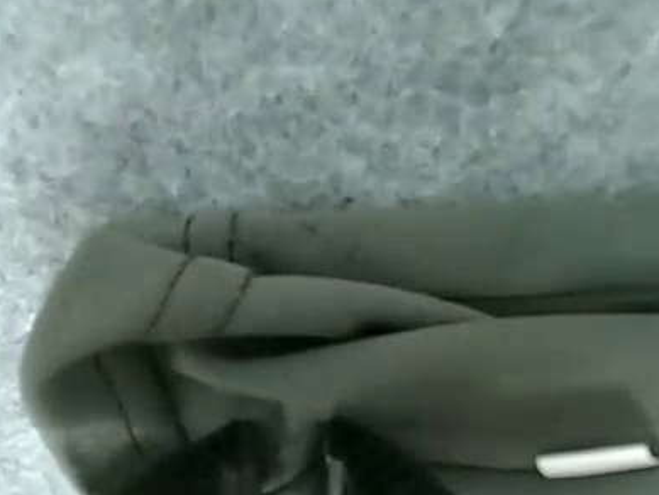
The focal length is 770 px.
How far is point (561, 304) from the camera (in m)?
0.111
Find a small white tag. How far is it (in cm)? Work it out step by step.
Position in the image: (614, 458)
Edges: (538, 469), (654, 455)
Size in the image = sqrt((654 - 538)^2 + (469 - 455)^2) = 117 px
Physical size ≈ 1.7 cm
Depth = focal length * physical size / size in the image = 770 * 1.7 / 117 = 11.2 cm
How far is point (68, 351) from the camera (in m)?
0.114
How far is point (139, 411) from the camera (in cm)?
12.2
